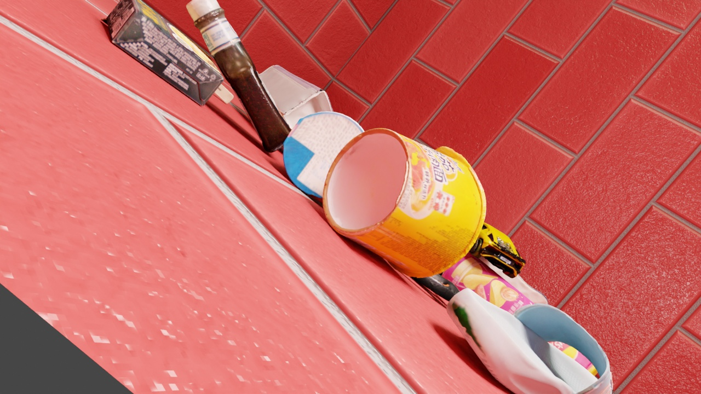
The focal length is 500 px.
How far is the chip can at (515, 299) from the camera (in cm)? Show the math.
Edge pixels: (442, 274), (599, 374)
True size across the line of sight ≈ 24.0 cm
Apparent size = √((599 - 442)² + (374 - 274)²) = 186 px
Distance from the camera = focal length × true size / apparent size = 500 × 24.0 / 186 = 64.5 cm
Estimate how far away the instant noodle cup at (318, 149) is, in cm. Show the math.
Edge pixels: (343, 114), (297, 187)
True size across the line of sight ≈ 10.4 cm
Apparent size = √((343 - 297)² + (187 - 114)²) = 86 px
Distance from the camera = focal length × true size / apparent size = 500 × 10.4 / 86 = 60.5 cm
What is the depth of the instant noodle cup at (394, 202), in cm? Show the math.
Edge pixels: (335, 157), (475, 242)
True size across the line of sight ≈ 16.4 cm
Apparent size = √((475 - 335)² + (242 - 157)²) = 164 px
Distance from the camera = focal length × true size / apparent size = 500 × 16.4 / 164 = 50.0 cm
